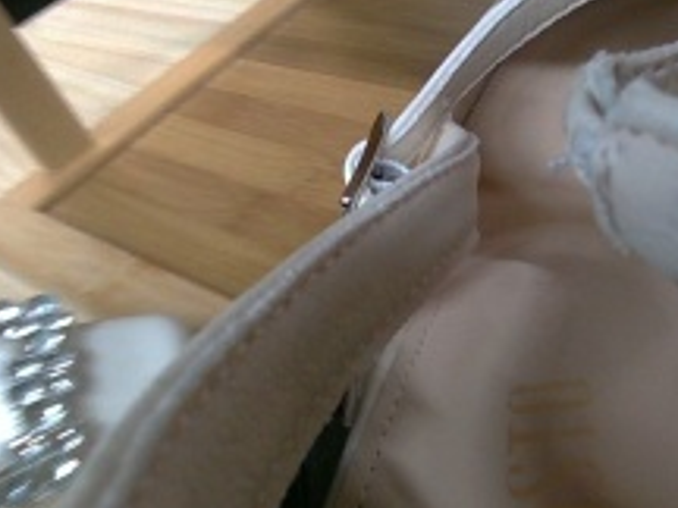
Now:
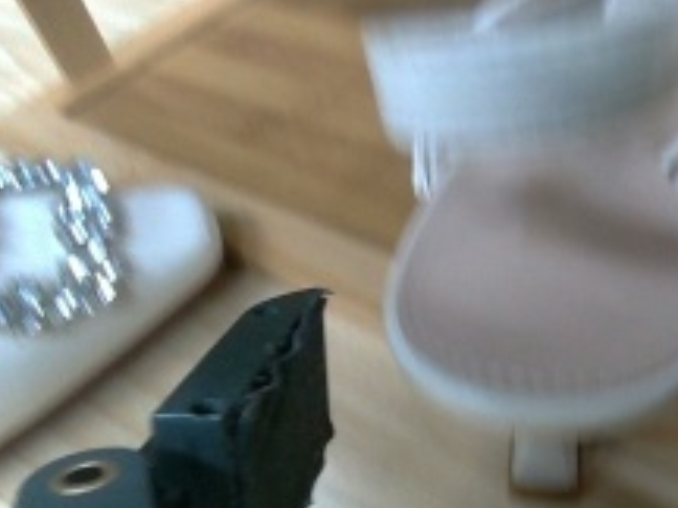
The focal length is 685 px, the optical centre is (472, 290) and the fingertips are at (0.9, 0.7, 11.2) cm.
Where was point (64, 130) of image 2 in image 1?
[41, 227]
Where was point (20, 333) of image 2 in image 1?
out of view
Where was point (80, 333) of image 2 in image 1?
out of view
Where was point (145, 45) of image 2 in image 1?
[127, 118]
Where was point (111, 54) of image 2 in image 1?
[89, 133]
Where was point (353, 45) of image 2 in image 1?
[349, 101]
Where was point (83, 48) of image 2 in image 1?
[56, 130]
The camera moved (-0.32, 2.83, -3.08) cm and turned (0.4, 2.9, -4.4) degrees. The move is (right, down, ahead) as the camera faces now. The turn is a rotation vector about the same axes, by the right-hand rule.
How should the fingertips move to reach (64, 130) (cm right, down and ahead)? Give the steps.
In image 1: (41, 227)
Lens distortion: small
Corrected for the turn = (41, 227) rotated by (-0.4, -2.9, 4.4) degrees = (-2, 194)
Parallax in x = -2 - 64 = -66 px
Pixels from centre = -2 - 472 = -474 px
Depth = (focal length · move right - pixels from centre · move ahead) / parallax = (685 · (-0.32) - (-474) · (-3.08)) / (-66) = (-219.2 - 1459.92) / (-66) = -1679.12 / (-66) = 25.4 cm
Right of the camera ≈ -15.3 cm
Down from the camera ≈ -6.1 cm
From the fingertips = (right, down, depth) - fingertips = (-15.3, -6.1, 25.4) - (0.9, 0.7, 11.2) = (-16.2, -6.8, 14.2) cm
Would the fingertips close on that exact spot? no
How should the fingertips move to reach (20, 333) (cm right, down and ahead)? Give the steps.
In image 1: out of view, so can't triangulate
Estimated depth ≈ 15.3 cm
Right of the camera = (x - centre x) · depth / focal length = (20 - 472) · 15.3 / 685 = -10.1 cm
Down from the camera = (y - centre y) · depth / focal length = (333 - 290) · 15.3 / 685 = 1.0 cm
From the fingertips = (right, down, depth) - fingertips = (-10.1, 1.0, 15.3) - (0.9, 0.7, 11.2) = (-11.0, 0.3, 4.1) cm
Would the fingertips close on that exact spot? no
